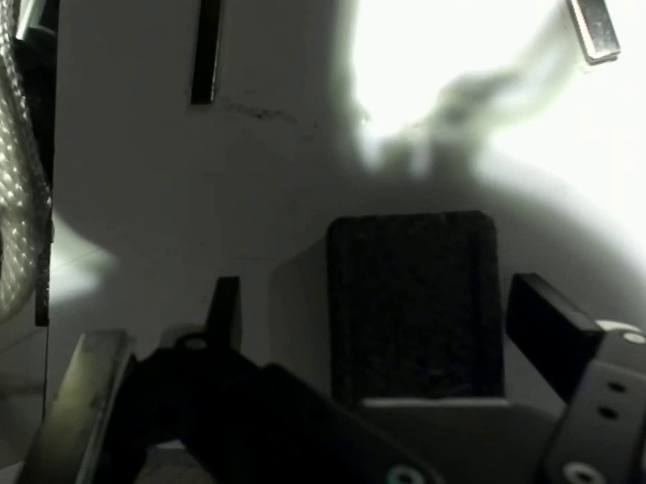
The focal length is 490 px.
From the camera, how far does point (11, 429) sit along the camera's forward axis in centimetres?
114.0

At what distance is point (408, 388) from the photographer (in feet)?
0.482

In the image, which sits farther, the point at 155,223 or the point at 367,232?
the point at 155,223

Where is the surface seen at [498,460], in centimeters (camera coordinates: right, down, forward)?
(2.9, 3.7, 8.5)

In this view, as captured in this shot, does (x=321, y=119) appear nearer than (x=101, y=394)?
No

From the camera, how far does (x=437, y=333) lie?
0.486 feet

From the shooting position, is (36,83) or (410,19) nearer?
(410,19)

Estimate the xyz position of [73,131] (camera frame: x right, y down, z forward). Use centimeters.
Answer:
(-11.2, -5.0, 21.4)

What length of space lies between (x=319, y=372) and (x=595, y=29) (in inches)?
5.98

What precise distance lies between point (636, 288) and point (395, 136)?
0.093 metres

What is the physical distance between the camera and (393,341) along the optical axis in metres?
0.150

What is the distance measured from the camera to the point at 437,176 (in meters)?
0.180

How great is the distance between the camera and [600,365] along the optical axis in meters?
0.103

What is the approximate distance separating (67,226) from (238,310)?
11.6 cm

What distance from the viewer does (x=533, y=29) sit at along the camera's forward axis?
0.181m

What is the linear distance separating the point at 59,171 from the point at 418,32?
0.162 metres

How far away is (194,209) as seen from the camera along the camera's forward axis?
0.648 ft
